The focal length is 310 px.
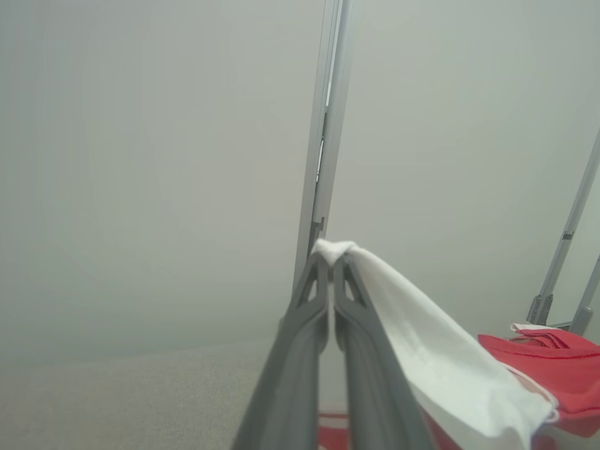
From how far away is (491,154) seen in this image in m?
0.840

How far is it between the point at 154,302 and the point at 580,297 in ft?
4.611

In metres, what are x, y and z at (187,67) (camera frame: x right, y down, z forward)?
(-0.196, -0.278, 0.572)

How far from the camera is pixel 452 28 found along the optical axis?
70.8 centimetres

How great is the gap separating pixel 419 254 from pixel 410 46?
1.750ft

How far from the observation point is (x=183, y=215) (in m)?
0.639

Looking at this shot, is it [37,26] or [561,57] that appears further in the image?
[561,57]

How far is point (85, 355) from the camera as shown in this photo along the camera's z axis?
0.642 meters

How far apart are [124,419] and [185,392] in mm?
64

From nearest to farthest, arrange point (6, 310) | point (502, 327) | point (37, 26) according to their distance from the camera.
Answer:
1. point (37, 26)
2. point (6, 310)
3. point (502, 327)

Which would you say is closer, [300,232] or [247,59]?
[247,59]

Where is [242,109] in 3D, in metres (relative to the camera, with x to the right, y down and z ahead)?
(-0.109, -0.224, 0.620)

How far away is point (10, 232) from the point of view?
21.92 inches

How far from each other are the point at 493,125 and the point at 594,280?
729mm

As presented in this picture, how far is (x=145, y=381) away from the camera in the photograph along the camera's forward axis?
37.6 cm

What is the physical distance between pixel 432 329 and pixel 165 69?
2.016ft

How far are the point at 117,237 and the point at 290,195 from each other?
13.62 inches

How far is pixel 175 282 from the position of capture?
26.21 inches

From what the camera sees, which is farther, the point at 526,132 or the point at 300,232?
the point at 526,132

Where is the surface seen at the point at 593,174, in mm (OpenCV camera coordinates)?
(1048, -187, 961)

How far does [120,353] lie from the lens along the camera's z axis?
2.181 ft

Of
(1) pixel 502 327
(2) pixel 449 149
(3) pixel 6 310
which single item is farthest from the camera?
(1) pixel 502 327

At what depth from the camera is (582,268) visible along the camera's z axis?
1.001 m
